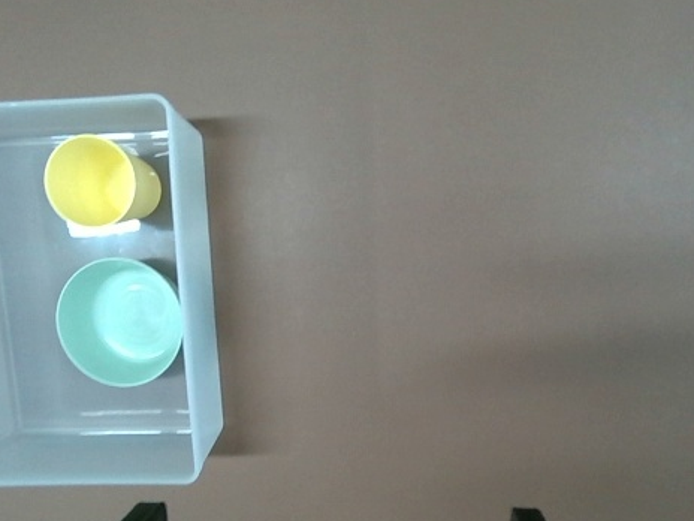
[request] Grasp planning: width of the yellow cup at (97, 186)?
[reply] Maybe 9.5 centimeters.
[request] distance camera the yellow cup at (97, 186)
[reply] It's roughly 52.8 centimeters from the lens.
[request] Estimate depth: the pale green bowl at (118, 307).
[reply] That's 57.6 centimeters.
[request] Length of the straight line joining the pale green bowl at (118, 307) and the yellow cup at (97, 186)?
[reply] Approximately 12.0 centimeters.
